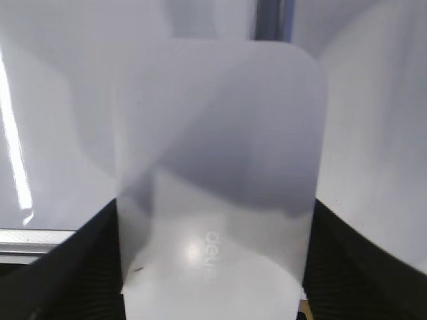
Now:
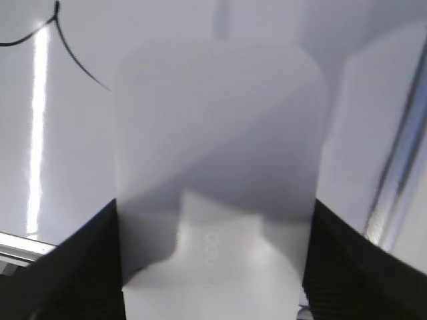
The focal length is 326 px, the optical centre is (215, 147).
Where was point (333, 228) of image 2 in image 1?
on the gripper
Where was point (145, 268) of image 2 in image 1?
moved
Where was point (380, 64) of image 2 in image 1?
out of view
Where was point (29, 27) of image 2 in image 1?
out of view
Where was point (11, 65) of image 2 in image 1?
out of view
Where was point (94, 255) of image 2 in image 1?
on the gripper
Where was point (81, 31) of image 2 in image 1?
out of view
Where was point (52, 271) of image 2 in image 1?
on the gripper
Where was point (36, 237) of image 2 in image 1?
out of view
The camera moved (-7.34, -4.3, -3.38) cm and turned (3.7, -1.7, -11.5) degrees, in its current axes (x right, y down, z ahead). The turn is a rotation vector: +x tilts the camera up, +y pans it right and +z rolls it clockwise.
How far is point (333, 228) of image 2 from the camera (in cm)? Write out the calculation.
Same point in image 1: it moves with the camera, so can't triangulate
Depth ≈ 9.2 cm
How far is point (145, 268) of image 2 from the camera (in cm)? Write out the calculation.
Same point in image 1: it moved, so can't triangulate
Depth ≈ 11.1 cm
